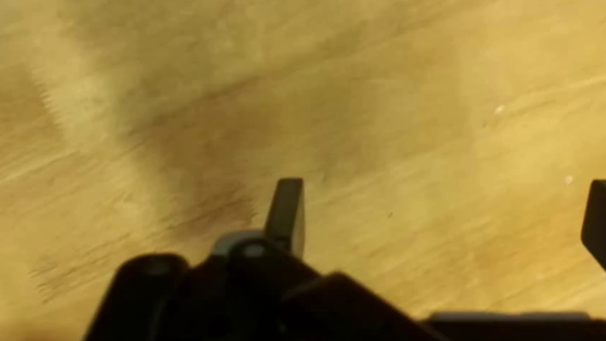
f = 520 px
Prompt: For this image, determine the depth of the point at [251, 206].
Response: 346 mm.

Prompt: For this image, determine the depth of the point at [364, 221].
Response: 360 mm.

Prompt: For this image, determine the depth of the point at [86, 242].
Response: 329 mm.

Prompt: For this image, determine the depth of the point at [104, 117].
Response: 322 mm.

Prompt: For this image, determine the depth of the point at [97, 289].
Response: 338 mm.

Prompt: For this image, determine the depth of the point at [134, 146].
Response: 326 mm.

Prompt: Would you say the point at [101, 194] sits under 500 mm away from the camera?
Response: Yes.

